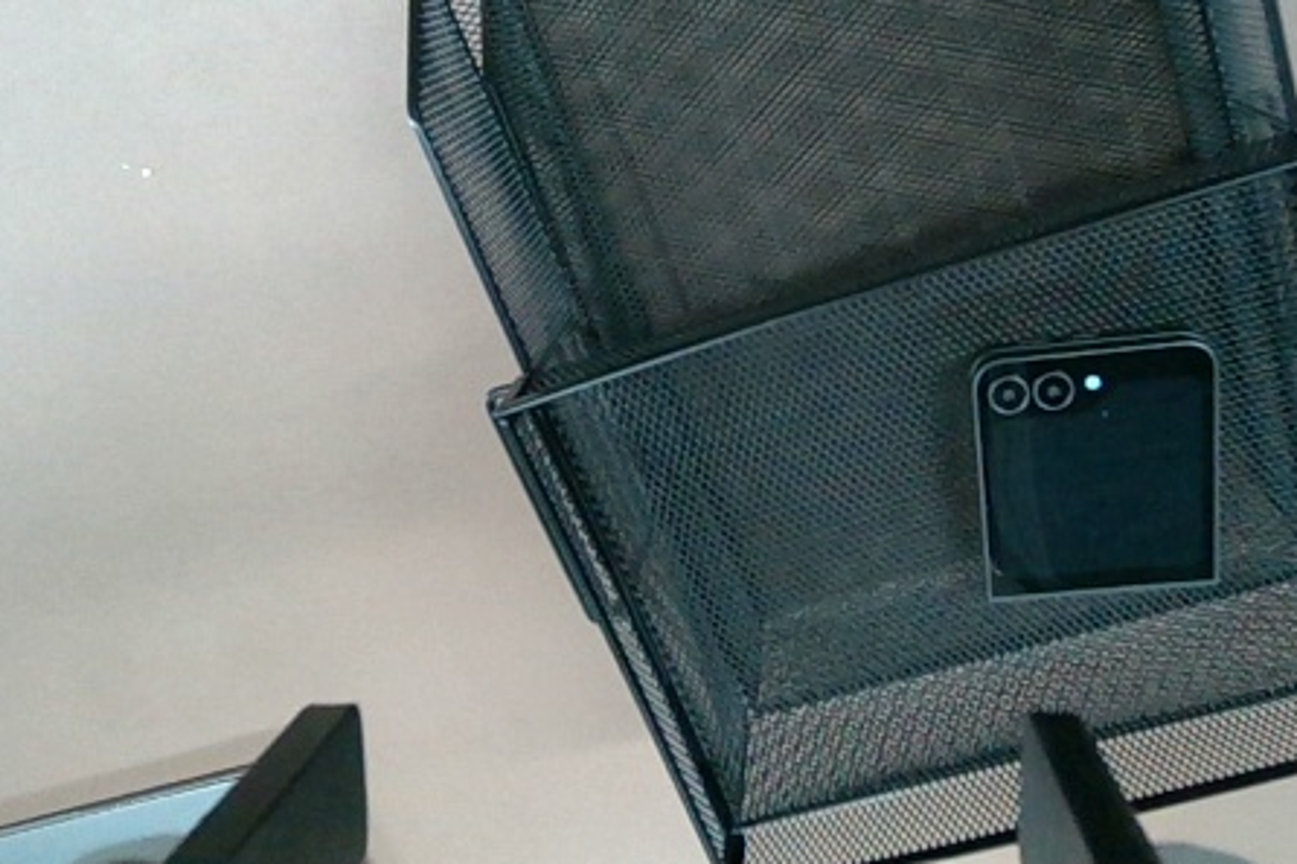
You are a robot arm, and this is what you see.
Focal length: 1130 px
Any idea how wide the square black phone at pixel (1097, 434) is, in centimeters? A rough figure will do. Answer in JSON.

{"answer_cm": 7}

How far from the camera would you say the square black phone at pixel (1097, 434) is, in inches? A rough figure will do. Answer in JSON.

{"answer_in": 13}

